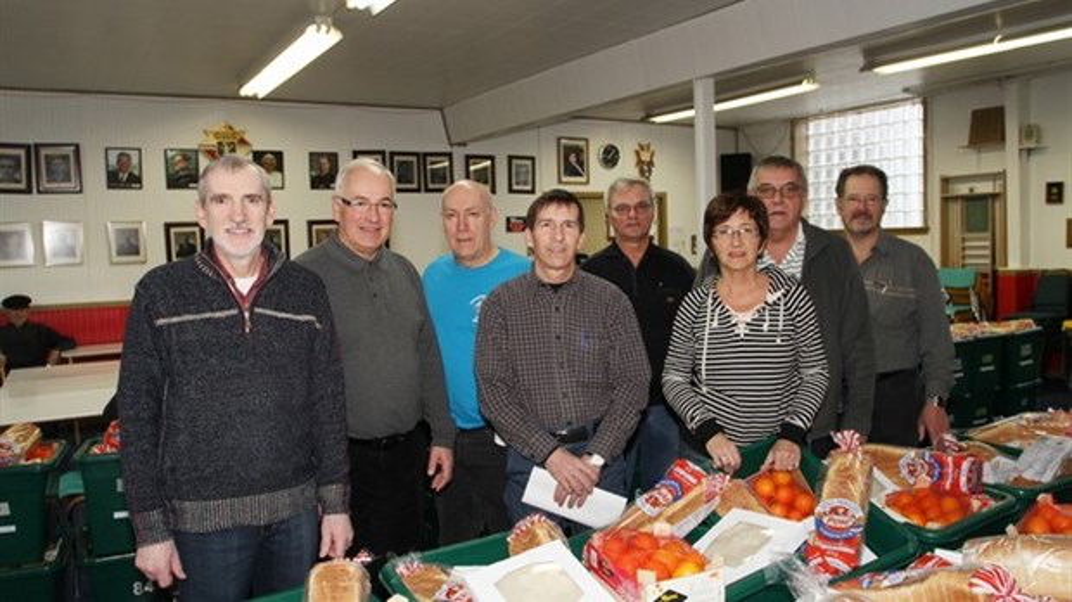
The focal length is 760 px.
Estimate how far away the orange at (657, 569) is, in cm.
122.4
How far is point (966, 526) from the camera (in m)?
1.60
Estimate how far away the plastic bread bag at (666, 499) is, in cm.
152.3
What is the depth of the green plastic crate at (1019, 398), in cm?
622.3
